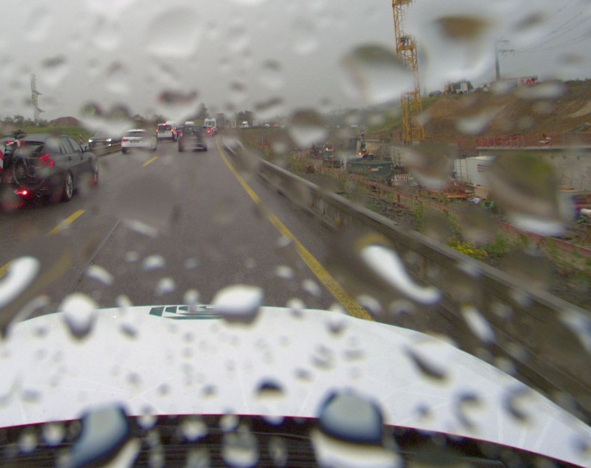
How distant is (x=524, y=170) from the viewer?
45349 mm

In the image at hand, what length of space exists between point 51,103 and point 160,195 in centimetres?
351

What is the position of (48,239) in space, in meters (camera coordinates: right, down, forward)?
(-4.33, 0.19, 7.85)

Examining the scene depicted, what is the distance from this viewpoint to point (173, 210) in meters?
8.70

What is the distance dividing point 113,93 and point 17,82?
18792mm

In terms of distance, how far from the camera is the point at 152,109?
25.5 meters

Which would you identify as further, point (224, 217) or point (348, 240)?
point (224, 217)

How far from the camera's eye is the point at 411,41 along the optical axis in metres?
52.6

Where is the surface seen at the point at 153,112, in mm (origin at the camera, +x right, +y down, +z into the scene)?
(-8035, -6496, 25347)

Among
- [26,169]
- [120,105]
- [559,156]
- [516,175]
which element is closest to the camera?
[26,169]

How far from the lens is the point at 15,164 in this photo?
7.36 meters

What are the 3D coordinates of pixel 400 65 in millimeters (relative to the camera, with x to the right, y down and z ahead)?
(11248, -18407, 54387)

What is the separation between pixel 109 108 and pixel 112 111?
0.30 meters

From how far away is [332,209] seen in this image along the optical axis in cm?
703

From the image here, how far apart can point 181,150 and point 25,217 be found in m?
20.8

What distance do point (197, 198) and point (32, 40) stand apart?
15.2ft

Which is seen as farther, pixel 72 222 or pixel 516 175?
pixel 516 175

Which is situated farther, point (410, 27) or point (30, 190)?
point (410, 27)

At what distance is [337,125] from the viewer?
6793 millimetres

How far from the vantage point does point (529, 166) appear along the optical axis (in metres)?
45.3

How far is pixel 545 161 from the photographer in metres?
53.4

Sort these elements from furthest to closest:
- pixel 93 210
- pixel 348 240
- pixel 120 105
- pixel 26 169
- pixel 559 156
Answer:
pixel 559 156 > pixel 120 105 > pixel 93 210 > pixel 26 169 > pixel 348 240

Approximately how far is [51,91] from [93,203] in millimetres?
2563
